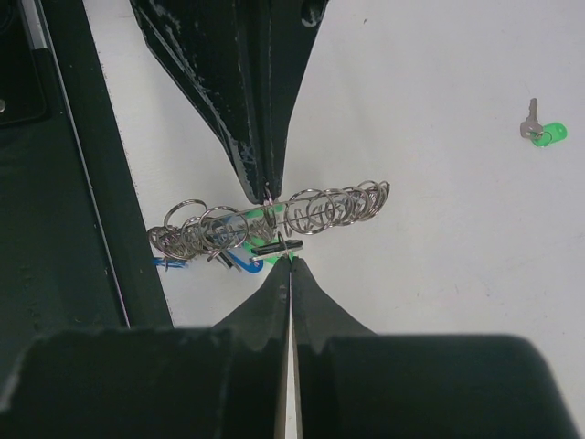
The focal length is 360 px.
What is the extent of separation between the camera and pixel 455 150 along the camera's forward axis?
379mm

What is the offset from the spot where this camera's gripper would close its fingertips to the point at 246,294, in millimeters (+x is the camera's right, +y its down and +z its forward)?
(-41, 45, 168)

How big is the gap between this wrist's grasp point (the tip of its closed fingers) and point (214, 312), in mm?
184

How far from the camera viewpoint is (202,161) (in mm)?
327

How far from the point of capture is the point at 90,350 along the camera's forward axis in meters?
0.03

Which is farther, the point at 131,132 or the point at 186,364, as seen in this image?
the point at 131,132

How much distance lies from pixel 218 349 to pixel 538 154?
0.47 meters

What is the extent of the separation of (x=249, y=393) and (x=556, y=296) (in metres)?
0.44

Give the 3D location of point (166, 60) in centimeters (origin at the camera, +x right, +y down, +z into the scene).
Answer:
(-4.8, -6.2, 13.5)

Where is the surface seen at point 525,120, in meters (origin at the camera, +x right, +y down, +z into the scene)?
(0.264, -0.118, 0.402)

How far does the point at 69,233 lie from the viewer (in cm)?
29.4

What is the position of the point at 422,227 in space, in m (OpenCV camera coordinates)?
(0.131, 0.003, 0.359)

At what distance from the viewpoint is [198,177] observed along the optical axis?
0.32 m

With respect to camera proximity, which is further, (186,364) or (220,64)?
(220,64)

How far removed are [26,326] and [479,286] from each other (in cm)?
41.0

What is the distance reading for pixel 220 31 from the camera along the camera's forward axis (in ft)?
0.29

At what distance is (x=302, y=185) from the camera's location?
0.34 metres

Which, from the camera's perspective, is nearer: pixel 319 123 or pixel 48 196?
pixel 48 196

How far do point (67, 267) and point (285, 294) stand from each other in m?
0.26

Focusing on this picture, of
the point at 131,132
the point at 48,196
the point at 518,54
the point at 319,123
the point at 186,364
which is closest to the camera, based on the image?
the point at 186,364

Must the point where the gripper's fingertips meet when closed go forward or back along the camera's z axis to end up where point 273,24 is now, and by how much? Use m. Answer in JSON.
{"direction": "back", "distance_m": 0.057}

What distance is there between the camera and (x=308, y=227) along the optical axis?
7.03 inches

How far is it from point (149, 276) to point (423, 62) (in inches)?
14.01

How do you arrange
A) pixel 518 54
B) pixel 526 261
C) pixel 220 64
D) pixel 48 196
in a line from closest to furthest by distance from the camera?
pixel 220 64
pixel 48 196
pixel 526 261
pixel 518 54

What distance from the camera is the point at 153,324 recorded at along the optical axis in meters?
0.30

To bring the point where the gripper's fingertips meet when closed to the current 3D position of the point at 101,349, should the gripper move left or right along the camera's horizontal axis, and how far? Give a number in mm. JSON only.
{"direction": "left", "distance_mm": 16}
